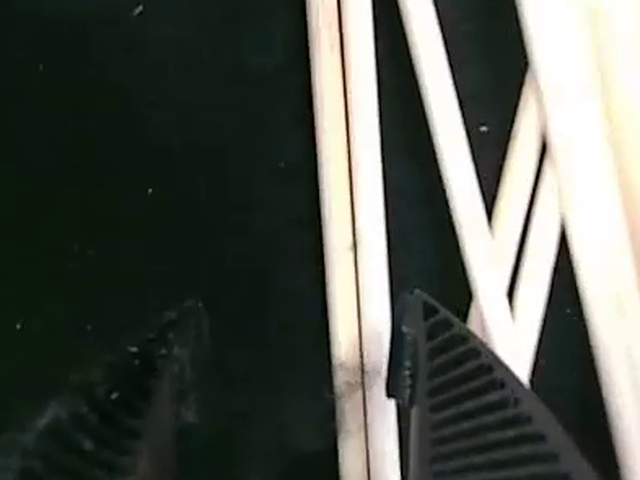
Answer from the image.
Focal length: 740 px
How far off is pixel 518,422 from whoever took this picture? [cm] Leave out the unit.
10.0
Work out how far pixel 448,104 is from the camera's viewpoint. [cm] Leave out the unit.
13.6
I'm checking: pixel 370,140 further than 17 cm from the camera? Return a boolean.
False
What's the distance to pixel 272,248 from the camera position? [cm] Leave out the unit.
13.8
